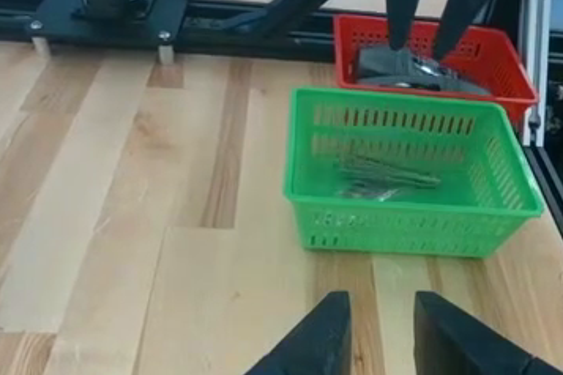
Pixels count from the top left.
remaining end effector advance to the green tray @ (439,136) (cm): 28.4
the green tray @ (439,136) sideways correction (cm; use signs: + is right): +6.1
